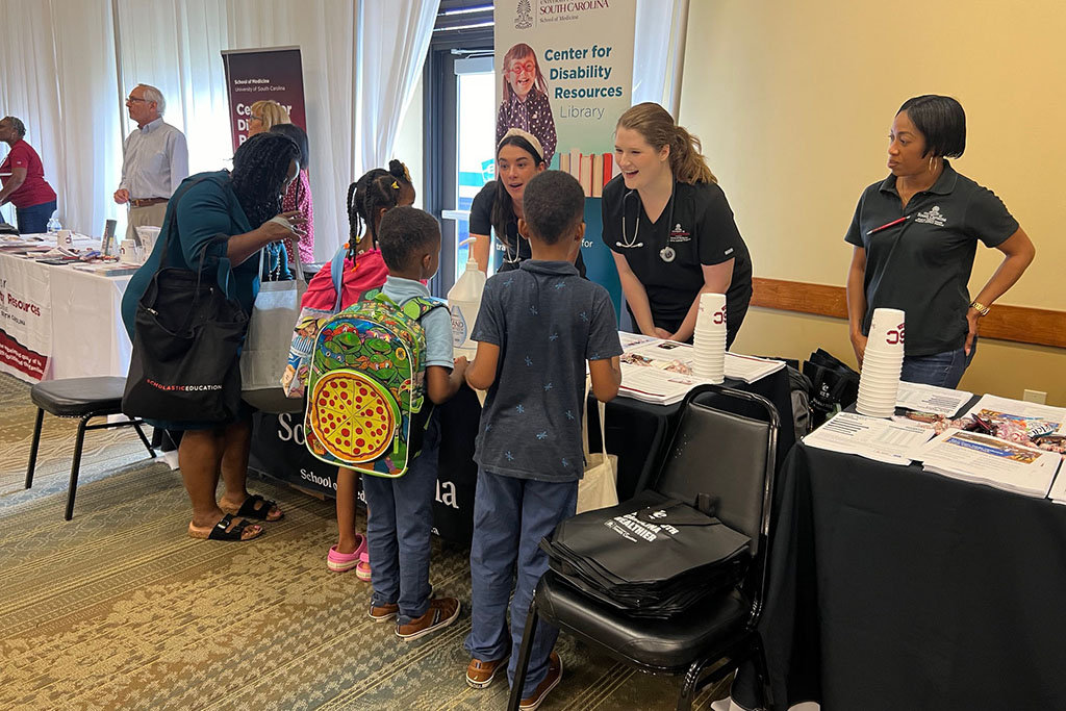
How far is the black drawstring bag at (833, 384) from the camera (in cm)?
293.0
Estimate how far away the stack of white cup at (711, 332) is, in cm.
191.7
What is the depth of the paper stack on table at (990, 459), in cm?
142.5
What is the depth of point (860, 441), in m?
1.550
